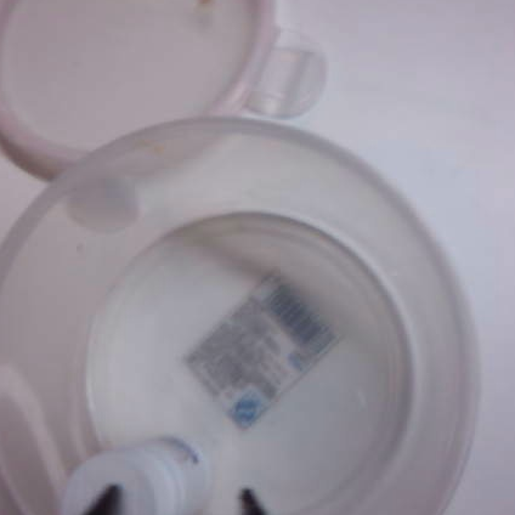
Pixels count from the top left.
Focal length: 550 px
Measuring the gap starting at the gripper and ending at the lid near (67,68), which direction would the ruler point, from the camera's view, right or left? left
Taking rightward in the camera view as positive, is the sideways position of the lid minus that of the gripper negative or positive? negative
